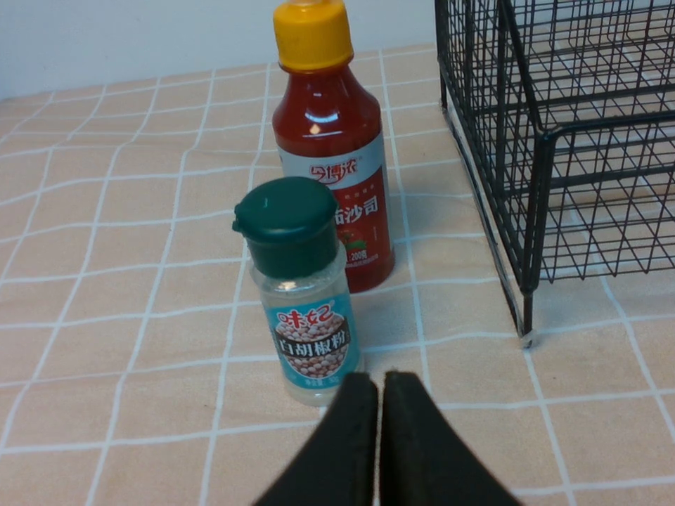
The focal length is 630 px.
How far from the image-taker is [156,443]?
0.283m

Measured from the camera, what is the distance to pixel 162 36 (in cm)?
55.1

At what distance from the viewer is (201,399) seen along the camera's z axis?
0.298 metres

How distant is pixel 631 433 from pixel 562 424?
0.027 m

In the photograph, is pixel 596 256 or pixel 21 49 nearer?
pixel 596 256

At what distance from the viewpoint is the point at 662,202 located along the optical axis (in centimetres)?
35.7

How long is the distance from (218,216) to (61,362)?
0.419 feet

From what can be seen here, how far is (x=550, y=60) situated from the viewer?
0.490 meters

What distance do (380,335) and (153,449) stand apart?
0.116 metres

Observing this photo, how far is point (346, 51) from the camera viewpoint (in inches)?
10.56

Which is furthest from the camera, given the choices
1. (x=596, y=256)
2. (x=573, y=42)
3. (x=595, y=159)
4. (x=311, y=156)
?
(x=573, y=42)

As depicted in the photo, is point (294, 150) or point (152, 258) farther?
point (152, 258)

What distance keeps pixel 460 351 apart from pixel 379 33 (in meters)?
0.350

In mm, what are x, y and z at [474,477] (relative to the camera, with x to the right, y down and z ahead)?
(17, 28, 79)

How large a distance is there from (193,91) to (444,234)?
0.936ft

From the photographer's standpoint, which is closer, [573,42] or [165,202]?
[165,202]

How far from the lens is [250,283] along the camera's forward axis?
0.354m

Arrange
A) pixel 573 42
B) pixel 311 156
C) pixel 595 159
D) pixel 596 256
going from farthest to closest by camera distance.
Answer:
pixel 573 42
pixel 595 159
pixel 596 256
pixel 311 156

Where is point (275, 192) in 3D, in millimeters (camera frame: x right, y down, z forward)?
(-23, -23, 239)

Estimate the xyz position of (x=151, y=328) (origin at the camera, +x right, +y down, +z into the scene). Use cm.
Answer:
(-9.8, 4.0, 33.9)

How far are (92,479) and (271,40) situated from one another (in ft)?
1.315

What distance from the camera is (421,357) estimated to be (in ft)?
0.981

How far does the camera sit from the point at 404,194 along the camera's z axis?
0.399 m
